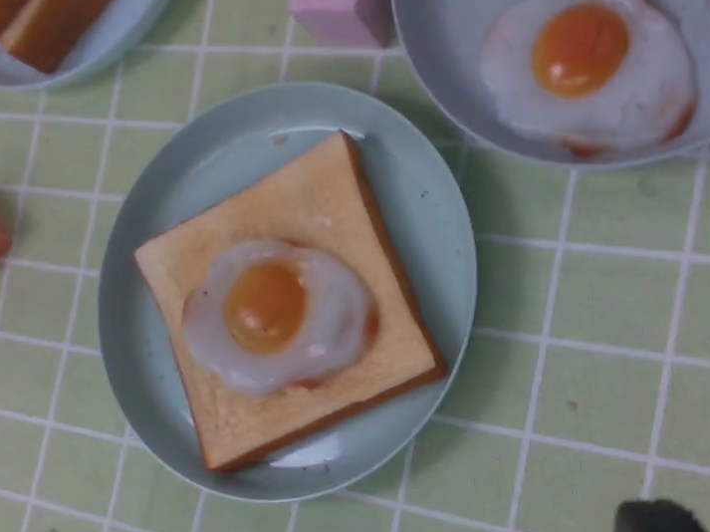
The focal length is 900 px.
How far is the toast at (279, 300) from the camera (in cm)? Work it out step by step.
Physical size ≈ 11.4 cm
Opposite edges: (236, 194), (329, 424)
Size in pixels = √((329 − 236)² + (424 − 194)²) = 248 px
Depth = focal length × physical size ÷ size in pixels = 900 × 11.4 ÷ 248 = 41.4 cm
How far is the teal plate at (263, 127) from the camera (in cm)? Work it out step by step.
Physical size ≈ 18.5 cm
Opposite edges: (274, 86), (300, 498)
Size in pixels = √((300 − 274)² + (498 − 86)²) = 413 px
Depth = focal length × physical size ÷ size in pixels = 900 × 18.5 ÷ 413 = 40.3 cm
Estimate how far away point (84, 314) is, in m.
0.466
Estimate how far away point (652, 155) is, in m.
0.342
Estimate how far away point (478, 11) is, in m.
0.391
